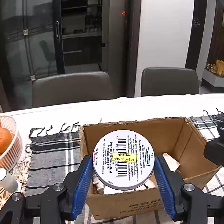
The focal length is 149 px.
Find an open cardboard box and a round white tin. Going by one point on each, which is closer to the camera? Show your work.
Open cardboard box: pixel (193, 136), depth ≈ 29.7 cm
Round white tin: pixel (124, 159), depth ≈ 11.4 cm
Comparison: 11.4 < 29.7
Answer: round white tin
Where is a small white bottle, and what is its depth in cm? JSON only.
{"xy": [6, 179], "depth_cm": 25.3}
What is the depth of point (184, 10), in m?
1.11
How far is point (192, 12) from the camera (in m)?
1.13
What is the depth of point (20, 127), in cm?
48.5
